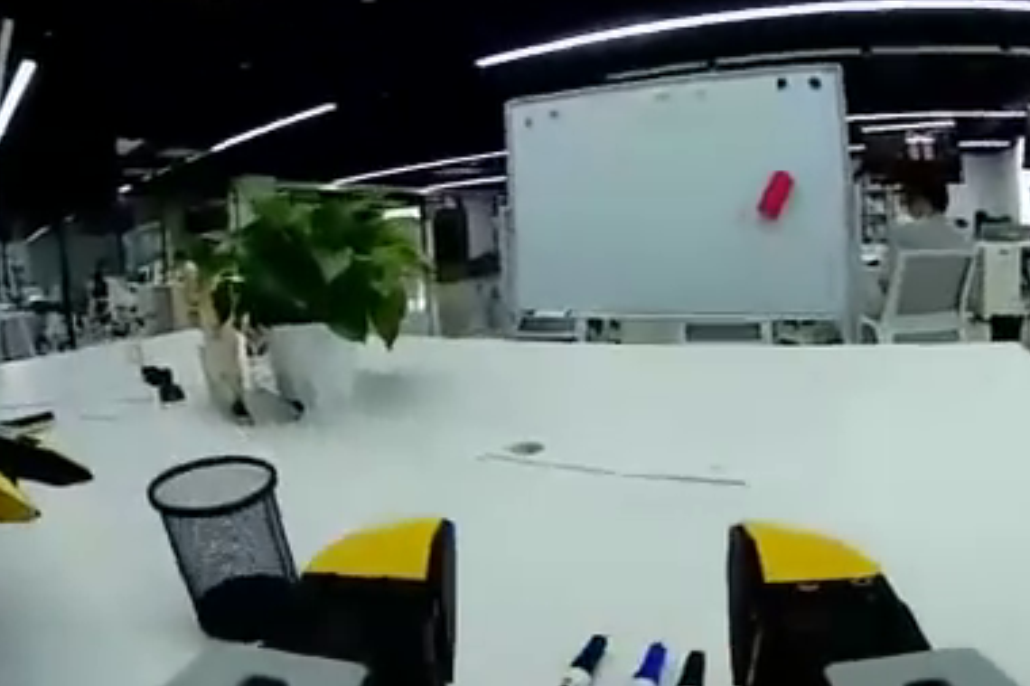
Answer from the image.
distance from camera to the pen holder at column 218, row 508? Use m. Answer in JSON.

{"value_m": 0.254}

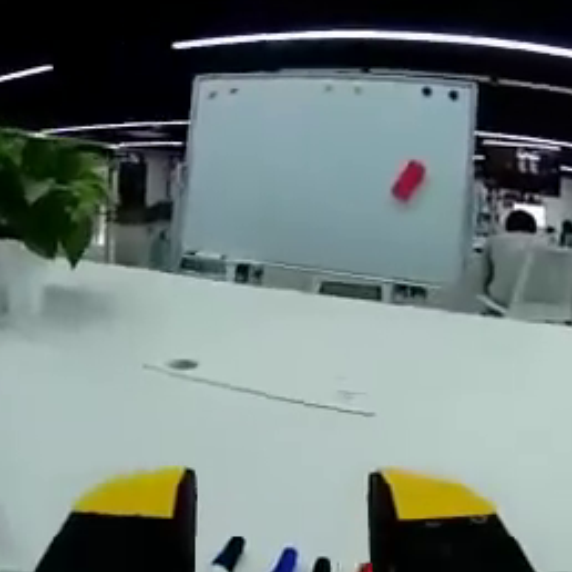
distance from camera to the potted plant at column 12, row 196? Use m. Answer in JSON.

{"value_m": 0.697}

